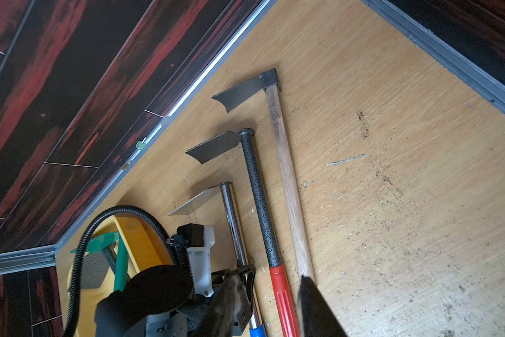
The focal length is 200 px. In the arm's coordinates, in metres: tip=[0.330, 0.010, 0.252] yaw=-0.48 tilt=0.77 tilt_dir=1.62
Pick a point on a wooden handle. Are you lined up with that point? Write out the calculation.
Wooden handle: at (281, 141)
Spot straight below the gripper: (332, 238)
Gap right in the image ~ -0.073 m
Gap up in the image ~ 0.151 m
Image right, in the arm's axes = (cos(yaw), sin(yaw)) = (cos(-0.48), sin(-0.48)) = (0.887, -0.462)
Image up, in the arm's axes = (-sin(yaw), cos(yaw)) = (0.462, 0.887)
Move = gap right * image right + gap up * image up = -0.073 * (0.887, -0.462) + 0.151 * (0.462, 0.887) = (0.005, 0.168) m
Goal = tip + move = (0.330, 0.010) + (0.005, 0.168) = (0.335, 0.178) m
Length of the move = sqrt(0.005**2 + 0.168**2) = 0.168 m
Lined up (within 0.02 m)? 0.168 >= 0.02, so no
